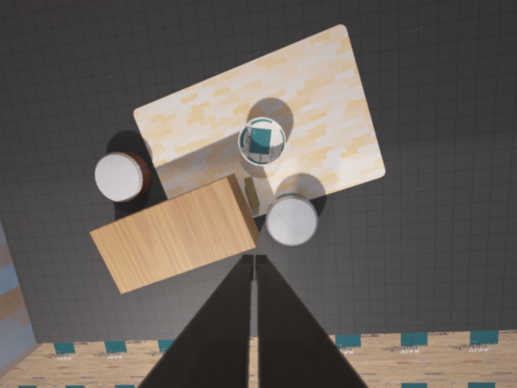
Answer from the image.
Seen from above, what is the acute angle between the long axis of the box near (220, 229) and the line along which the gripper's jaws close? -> About 23 degrees
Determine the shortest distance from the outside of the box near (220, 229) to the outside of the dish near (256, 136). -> About 0.034m
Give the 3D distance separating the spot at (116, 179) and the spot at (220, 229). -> About 0.200m
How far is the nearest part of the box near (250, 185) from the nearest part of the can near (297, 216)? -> About 0.017m
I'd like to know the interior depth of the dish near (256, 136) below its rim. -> About 0.025m
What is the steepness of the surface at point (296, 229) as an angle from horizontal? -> About 0 degrees
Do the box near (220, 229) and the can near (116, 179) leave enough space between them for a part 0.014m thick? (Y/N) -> Y
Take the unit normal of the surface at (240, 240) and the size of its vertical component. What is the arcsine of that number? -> About 90 degrees
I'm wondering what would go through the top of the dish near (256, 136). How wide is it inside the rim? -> About 0.073m
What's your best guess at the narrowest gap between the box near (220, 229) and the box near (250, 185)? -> About 0.010m
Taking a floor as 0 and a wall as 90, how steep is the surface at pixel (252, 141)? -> About 0 degrees
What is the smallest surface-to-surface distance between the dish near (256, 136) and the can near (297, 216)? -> About 0.057m
